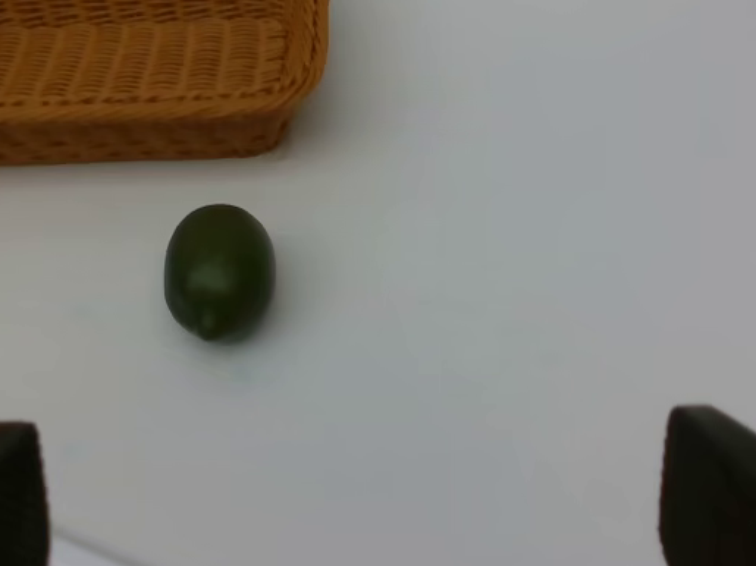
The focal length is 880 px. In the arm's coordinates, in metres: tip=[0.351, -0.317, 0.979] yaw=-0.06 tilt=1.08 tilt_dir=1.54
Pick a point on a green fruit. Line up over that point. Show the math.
Green fruit: pixel (219, 270)
Going straight down, the gripper lands: below the picture
Error right in the picture ~ -0.067 m
Error up in the picture ~ 0.199 m
Picture right, in the arm's axes = (cos(yaw), sin(yaw)) = (cos(-0.06), sin(-0.06)) = (0.998, -0.060)
Picture up, in the arm's axes = (-sin(yaw), cos(yaw)) = (0.060, 0.998)
Move = error right * picture right + error up * picture up = -0.067 * (0.998, -0.060) + 0.199 * (0.060, 0.998) = (-0.055, 0.203) m
Goal = tip + move = (0.351, -0.317) + (-0.055, 0.203) = (0.296, -0.114) m
Length of the move = sqrt((-0.055)**2 + 0.203**2) = 0.210 m
Lined up already (within 0.02 m)? 0.210 >= 0.02, so no
